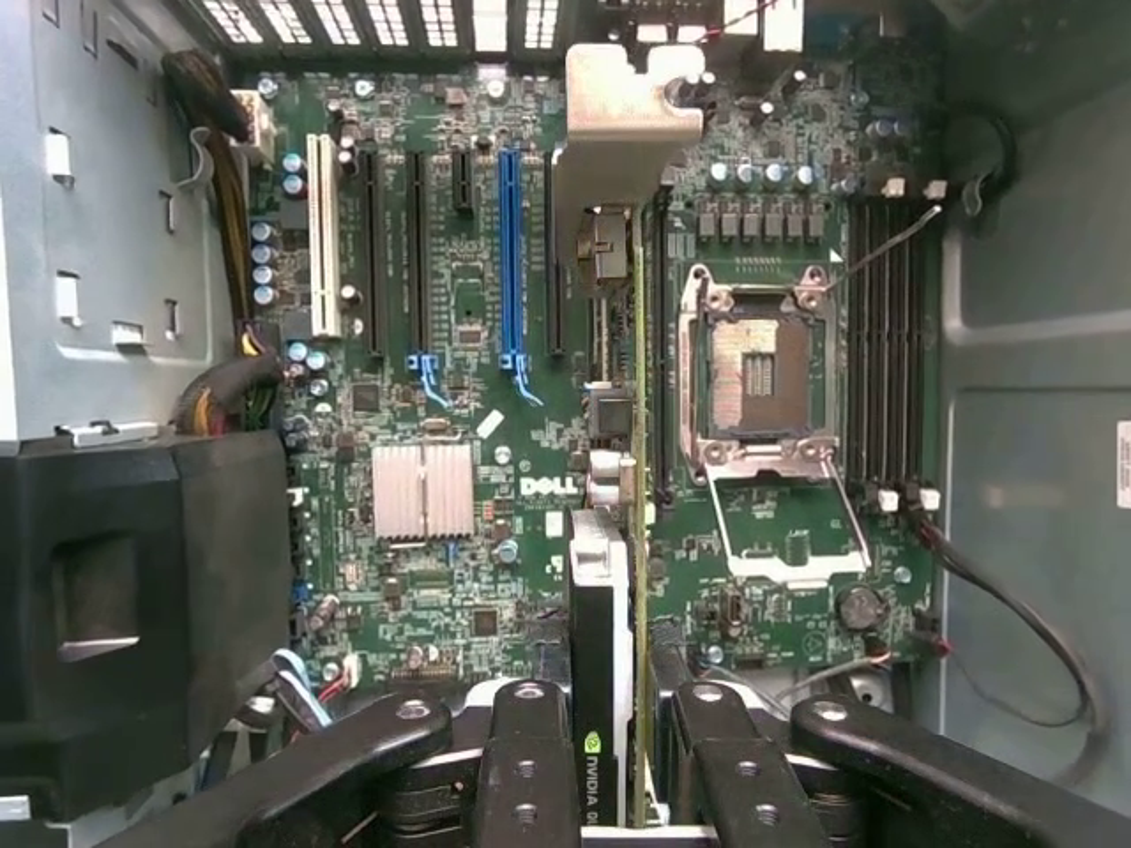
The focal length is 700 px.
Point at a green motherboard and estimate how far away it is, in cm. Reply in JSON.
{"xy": [442, 334], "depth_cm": 31.7}
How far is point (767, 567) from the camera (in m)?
0.285
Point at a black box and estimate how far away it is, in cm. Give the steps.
Position in the image: (144, 599)
Edge pixels: (144, 442), (144, 787)
Apparent size = 787 - 442 = 345 px
Real size: about 9.9 cm
Distance from the camera = focal length * real size / apparent size = 700 * 9.9 / 345 = 20.1 cm
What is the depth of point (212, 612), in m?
0.219
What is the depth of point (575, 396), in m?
0.323
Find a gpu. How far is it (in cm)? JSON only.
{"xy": [605, 619], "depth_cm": 12.7}
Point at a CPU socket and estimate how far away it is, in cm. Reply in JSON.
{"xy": [764, 380], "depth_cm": 32.9}
